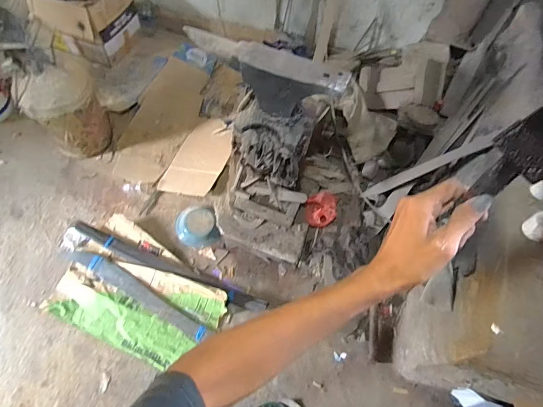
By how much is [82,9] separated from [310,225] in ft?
5.231

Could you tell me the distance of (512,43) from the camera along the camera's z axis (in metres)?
1.483

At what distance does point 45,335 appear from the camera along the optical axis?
144.3 centimetres

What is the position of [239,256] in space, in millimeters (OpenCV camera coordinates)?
(-144, 238, 1618)

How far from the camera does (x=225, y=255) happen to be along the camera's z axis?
1.626m

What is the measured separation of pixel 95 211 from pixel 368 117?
1383 mm

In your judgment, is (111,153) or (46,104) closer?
(46,104)

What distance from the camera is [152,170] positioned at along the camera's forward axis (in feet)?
6.009

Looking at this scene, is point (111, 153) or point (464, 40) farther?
point (111, 153)

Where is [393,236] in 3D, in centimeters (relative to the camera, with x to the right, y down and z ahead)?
(12.2, 3.3, 35.8)

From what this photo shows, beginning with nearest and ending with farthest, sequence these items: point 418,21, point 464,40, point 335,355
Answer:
1. point 335,355
2. point 464,40
3. point 418,21

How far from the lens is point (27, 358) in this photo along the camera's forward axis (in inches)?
55.43

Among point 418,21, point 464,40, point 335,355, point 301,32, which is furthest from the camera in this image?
point 301,32

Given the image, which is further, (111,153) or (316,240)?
(111,153)

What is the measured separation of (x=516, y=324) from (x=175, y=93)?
1802 mm

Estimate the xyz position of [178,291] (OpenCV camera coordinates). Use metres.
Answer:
(-0.396, 0.373, 1.523)

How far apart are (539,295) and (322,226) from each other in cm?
84.0

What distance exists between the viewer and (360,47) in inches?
78.72

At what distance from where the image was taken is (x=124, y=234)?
1626mm

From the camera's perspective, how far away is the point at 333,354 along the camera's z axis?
1451 mm

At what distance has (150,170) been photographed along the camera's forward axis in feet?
5.993

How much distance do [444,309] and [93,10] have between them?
2.204 meters

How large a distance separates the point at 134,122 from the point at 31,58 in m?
0.581
